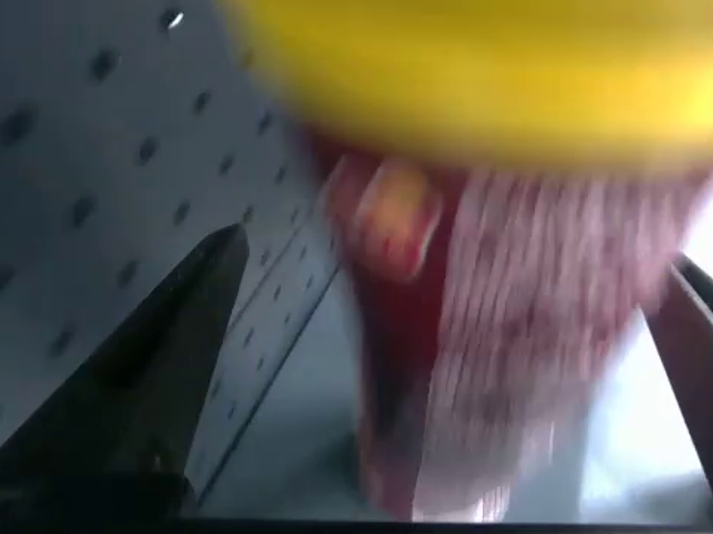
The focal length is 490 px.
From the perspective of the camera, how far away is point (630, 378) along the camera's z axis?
0.23 m

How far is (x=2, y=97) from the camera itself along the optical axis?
10.6 cm

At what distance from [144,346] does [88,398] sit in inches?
0.52

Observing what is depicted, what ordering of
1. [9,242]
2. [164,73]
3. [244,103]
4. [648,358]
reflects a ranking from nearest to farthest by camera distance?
1. [9,242]
2. [164,73]
3. [244,103]
4. [648,358]

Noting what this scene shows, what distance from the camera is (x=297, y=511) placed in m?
0.21

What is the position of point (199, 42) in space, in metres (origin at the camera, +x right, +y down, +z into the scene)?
(-0.047, -0.067, 0.153)

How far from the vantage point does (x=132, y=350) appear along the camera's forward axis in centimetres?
8.7

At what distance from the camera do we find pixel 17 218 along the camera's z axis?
11.6cm

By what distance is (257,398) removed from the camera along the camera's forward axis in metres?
0.24

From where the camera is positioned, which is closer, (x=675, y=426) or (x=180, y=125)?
(x=180, y=125)

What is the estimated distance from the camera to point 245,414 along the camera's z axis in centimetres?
23.2

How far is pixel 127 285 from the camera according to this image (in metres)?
0.15

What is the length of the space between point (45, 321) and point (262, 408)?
0.408 feet

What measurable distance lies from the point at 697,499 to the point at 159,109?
0.25 meters

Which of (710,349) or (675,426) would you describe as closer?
(710,349)

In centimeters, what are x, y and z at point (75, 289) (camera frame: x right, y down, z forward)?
(-7.3, 0.6, 13.4)

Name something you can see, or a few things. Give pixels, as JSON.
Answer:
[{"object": "can", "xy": [517, 340]}]

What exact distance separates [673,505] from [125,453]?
8.69 inches
